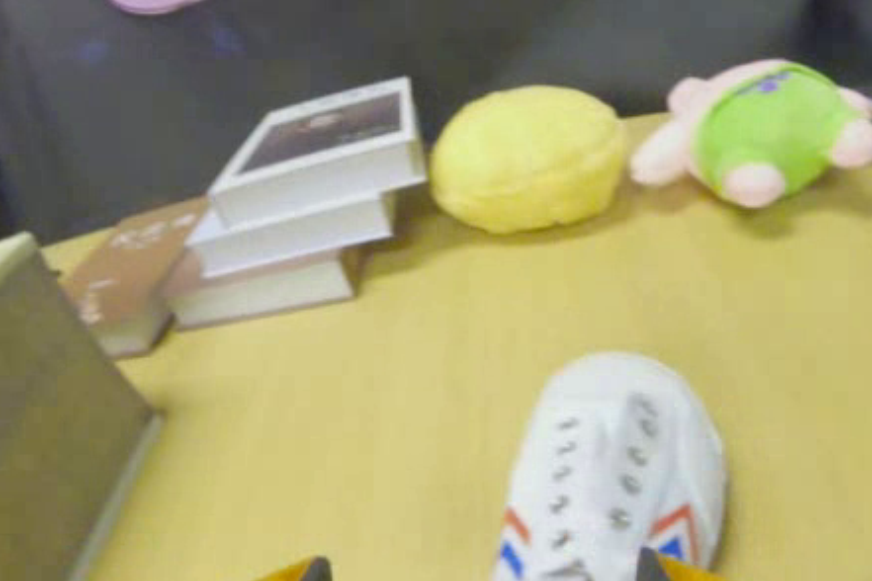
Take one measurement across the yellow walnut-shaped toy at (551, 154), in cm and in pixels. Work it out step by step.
Actual size ≈ 16.5 cm
Edge pixels: (430, 172), (624, 144)
Size in the image = √((624 − 430)² + (172 − 144)²) = 196 px
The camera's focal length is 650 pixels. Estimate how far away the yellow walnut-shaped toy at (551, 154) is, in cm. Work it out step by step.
Depth = focal length × actual size ÷ size in the image = 650 × 16.5 ÷ 196 = 54.7 cm
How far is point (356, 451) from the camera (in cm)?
37.5
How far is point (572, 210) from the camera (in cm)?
53.3
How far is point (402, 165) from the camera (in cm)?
50.4
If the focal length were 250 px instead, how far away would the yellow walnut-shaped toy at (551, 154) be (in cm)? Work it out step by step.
Depth = focal length × actual size ÷ size in the image = 250 × 16.5 ÷ 196 = 21.0 cm
